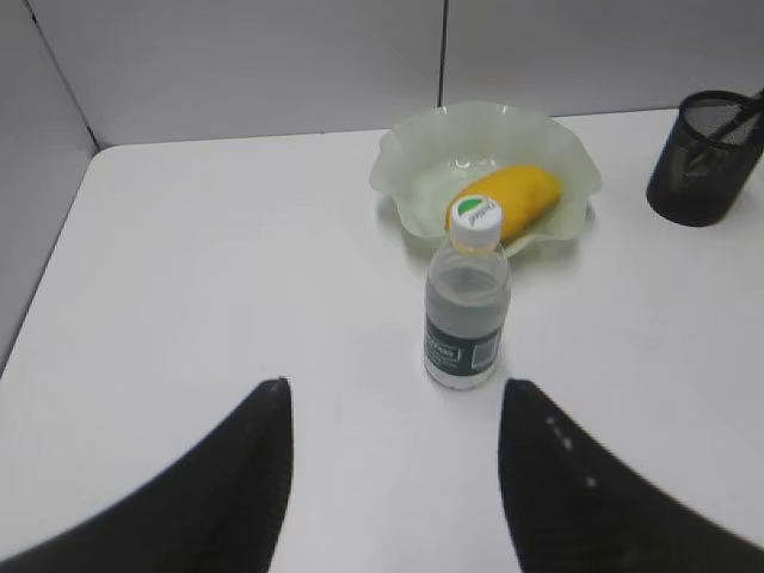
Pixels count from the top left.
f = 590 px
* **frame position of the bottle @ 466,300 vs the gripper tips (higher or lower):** Higher.
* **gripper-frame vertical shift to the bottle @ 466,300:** 8 cm down.
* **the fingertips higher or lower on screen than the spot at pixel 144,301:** Lower.
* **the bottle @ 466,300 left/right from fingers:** 5 cm to the right.
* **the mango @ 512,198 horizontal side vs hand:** Right.
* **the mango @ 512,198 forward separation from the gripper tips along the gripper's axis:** 42 cm.
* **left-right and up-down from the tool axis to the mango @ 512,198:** 11 cm to the right / 6 cm down.
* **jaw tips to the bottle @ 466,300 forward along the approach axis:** 25 cm.
